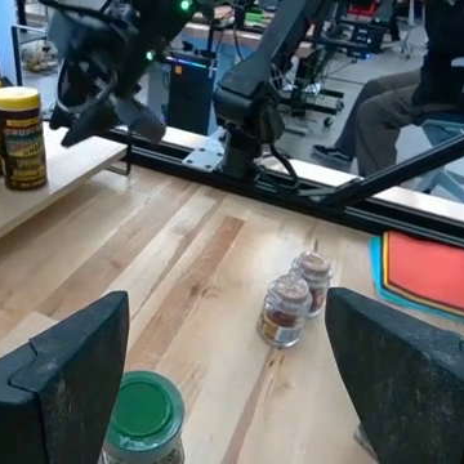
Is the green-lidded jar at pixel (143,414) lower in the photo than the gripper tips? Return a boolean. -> True
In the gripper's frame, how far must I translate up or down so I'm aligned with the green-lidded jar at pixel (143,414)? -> Down 9.7 cm
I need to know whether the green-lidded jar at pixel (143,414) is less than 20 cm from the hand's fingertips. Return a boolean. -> True
